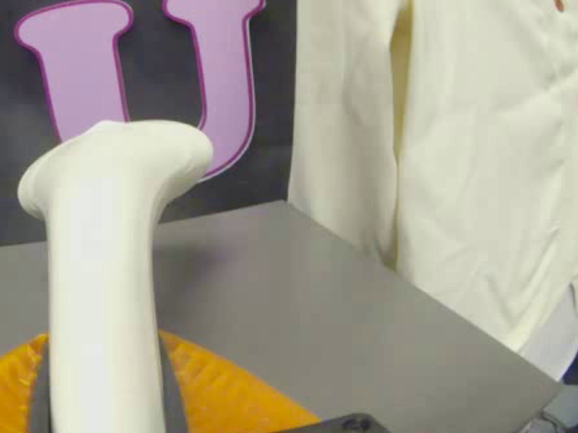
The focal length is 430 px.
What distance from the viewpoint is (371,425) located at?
0.284 ft

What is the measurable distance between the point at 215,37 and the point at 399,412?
489 millimetres

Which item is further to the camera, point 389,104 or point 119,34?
point 119,34

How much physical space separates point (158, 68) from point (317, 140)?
28.6 cm

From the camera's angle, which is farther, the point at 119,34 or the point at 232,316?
the point at 119,34

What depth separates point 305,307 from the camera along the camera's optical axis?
0.747 feet

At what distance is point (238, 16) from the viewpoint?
0.475m

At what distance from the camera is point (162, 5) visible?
0.441 metres

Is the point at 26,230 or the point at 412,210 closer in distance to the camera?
the point at 412,210

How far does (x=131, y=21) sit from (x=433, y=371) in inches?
19.85

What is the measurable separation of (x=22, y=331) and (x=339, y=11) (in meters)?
0.279

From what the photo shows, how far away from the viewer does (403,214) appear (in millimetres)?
256

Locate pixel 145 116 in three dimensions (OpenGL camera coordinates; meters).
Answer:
(-0.178, 0.146, -0.505)

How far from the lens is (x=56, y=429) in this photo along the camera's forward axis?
0.280 ft

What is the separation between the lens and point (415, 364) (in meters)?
0.177

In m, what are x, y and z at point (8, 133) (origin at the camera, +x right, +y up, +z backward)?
(-0.351, 0.119, -0.446)

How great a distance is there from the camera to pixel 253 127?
1.823ft

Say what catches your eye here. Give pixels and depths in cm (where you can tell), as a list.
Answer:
- smooth white plastic garment steamer (108, 303)
- cream button-front shirt (467, 68): 23.7 cm
